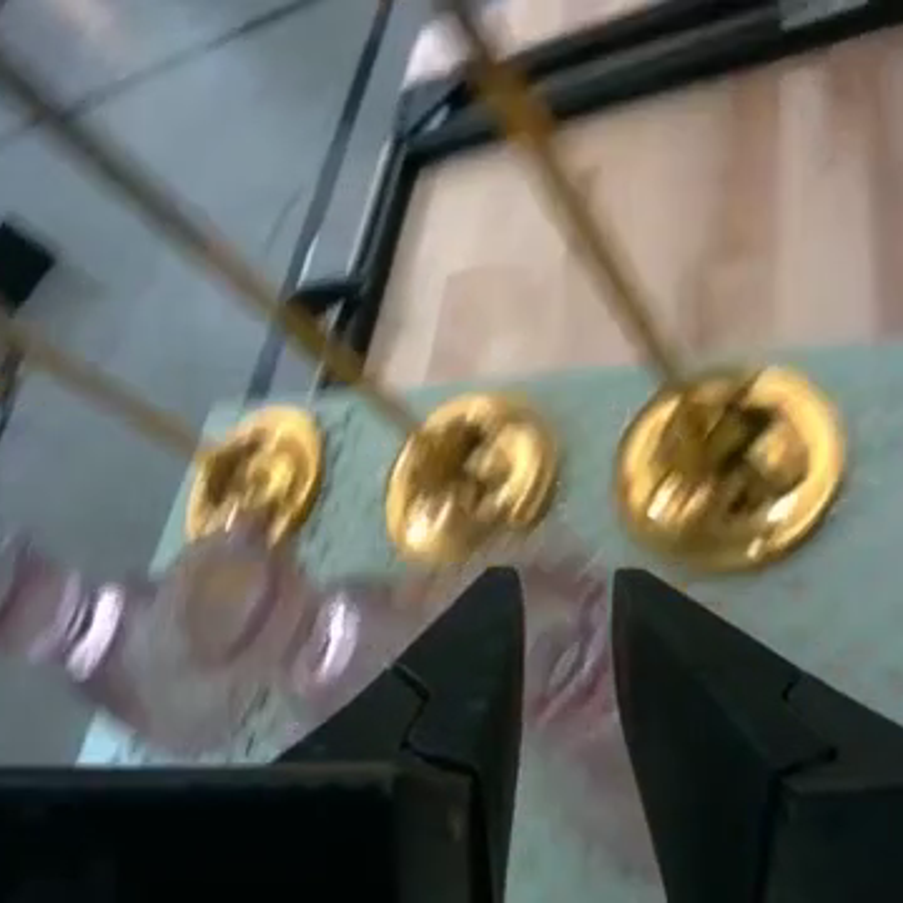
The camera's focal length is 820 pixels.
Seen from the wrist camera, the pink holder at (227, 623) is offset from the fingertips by 7.1 centimeters left.
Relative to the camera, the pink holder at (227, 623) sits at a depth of 18.5 centimeters.
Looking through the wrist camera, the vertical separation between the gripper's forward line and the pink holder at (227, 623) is 4.3 centimeters down.
